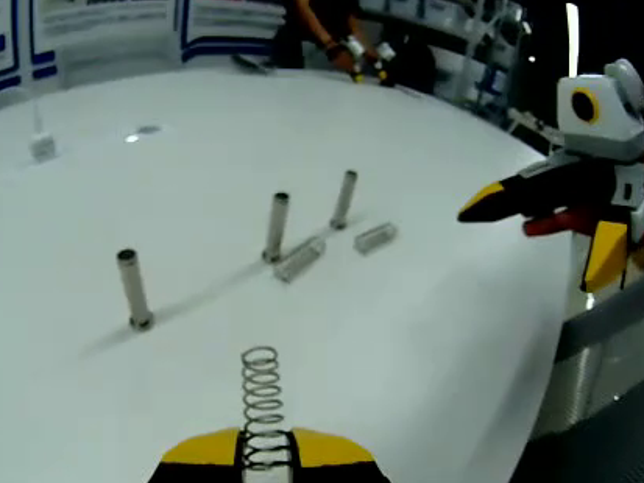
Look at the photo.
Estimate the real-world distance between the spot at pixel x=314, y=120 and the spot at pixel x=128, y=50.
My estimate is 27.6 in.
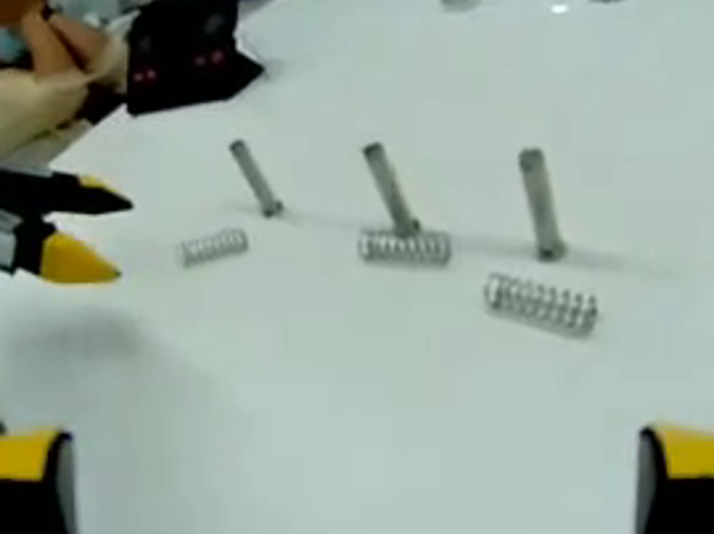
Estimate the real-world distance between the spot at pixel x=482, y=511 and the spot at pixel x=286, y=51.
My estimate is 24.5 in.
